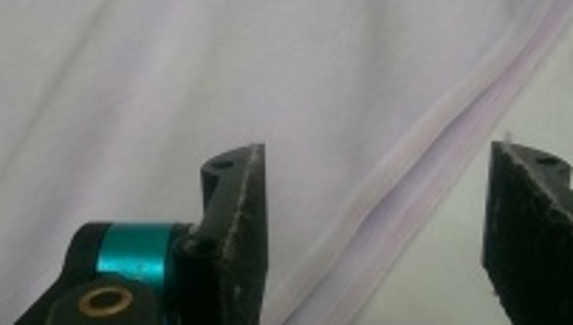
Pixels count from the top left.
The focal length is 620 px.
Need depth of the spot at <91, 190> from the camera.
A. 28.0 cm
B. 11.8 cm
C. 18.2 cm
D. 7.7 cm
C
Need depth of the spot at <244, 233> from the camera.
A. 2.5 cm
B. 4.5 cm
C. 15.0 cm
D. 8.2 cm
D
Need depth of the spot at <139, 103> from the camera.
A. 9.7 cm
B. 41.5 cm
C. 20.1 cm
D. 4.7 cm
C
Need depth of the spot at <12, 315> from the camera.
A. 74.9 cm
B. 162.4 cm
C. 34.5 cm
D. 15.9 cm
D
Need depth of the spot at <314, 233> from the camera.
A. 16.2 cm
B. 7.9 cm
A
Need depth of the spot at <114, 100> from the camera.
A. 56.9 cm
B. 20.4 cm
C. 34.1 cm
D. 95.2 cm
B
